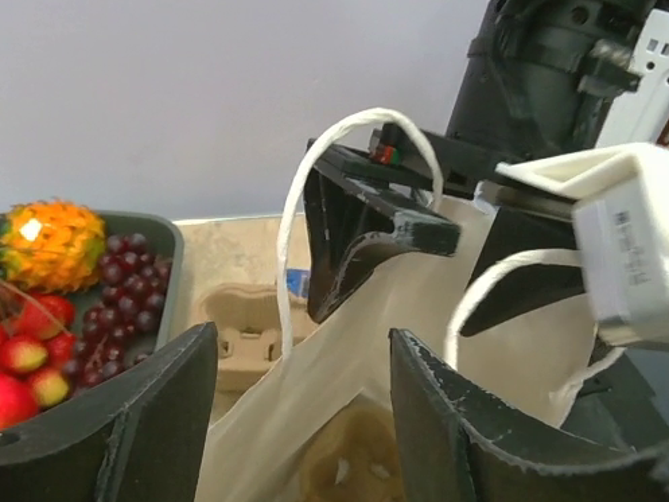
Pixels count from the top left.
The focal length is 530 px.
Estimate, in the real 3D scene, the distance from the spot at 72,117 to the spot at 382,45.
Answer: Approximately 39.4 cm.
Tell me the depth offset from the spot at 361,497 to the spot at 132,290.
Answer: Approximately 10.9 cm.
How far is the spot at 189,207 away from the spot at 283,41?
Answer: Approximately 27.2 cm.
